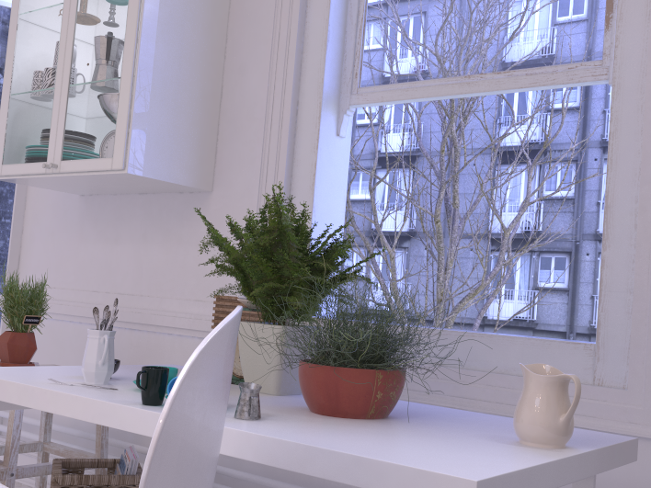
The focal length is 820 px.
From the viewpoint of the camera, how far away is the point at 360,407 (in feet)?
5.55

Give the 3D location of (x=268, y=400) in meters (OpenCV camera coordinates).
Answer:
(-0.13, 0.37, 1.92)

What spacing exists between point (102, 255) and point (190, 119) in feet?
2.65

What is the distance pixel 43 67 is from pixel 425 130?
386 centimetres

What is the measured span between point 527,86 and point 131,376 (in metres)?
1.42

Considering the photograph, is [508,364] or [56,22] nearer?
[508,364]

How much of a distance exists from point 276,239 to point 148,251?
1.36 m

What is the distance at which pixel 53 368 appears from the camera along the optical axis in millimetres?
2265

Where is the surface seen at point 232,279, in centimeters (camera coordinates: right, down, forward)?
(-33, 13, 295)

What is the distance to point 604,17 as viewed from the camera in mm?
2327

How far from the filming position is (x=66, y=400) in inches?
70.3

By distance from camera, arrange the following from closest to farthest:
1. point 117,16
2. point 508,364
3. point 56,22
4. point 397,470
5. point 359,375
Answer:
1. point 397,470
2. point 359,375
3. point 508,364
4. point 117,16
5. point 56,22

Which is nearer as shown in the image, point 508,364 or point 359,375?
point 359,375

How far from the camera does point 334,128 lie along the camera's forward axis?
288 cm

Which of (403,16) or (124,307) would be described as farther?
(124,307)

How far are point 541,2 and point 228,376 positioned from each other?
1824mm

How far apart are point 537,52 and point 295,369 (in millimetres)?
1219

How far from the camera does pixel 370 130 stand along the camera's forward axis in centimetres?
686

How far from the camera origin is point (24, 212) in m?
3.83

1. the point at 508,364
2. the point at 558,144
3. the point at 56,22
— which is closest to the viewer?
the point at 508,364

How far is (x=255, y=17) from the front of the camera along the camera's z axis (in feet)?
9.92

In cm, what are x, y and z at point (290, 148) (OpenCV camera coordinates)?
(-12, -33, 286)

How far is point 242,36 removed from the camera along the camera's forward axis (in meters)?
3.05
